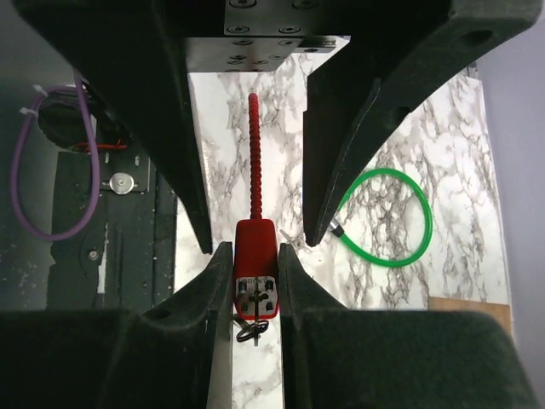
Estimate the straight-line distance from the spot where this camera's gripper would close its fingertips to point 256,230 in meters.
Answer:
0.015

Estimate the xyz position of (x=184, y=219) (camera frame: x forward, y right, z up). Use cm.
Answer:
(48.3, -13.1, -1.9)

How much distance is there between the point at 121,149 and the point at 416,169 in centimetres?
54.6

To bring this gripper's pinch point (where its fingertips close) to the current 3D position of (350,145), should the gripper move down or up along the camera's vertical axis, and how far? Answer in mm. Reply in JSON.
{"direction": "up", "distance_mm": 39}

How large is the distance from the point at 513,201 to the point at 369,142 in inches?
31.91

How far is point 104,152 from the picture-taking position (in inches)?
17.84

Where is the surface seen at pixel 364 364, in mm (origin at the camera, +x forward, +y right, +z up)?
(30, 8, -14)

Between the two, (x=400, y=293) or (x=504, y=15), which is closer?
(x=504, y=15)

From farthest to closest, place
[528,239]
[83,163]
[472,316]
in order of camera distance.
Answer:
1. [528,239]
2. [83,163]
3. [472,316]

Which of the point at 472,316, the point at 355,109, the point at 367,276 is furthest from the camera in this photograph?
the point at 367,276

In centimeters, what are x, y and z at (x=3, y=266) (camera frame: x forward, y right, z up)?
(39.1, -32.1, -7.1)

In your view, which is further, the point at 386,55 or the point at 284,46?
the point at 284,46

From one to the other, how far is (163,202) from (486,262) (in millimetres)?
671

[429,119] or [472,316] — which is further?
[429,119]

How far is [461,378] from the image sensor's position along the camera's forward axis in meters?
0.030

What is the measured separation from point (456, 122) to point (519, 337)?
48.9 centimetres

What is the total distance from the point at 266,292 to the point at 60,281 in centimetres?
39.7

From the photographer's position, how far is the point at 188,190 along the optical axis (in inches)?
4.37

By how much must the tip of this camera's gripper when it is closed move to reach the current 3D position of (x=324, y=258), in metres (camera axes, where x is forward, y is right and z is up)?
(0.413, 0.090, -0.068)

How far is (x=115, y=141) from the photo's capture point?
459 millimetres

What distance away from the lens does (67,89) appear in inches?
17.63

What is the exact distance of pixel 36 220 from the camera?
411 mm

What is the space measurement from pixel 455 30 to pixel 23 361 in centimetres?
8.3

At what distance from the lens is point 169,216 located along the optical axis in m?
0.486

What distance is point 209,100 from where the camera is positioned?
1.728 ft

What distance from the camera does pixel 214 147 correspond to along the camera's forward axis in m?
0.518

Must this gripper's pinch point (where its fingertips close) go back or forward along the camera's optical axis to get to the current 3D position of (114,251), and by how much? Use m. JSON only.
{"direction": "forward", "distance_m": 0.292}
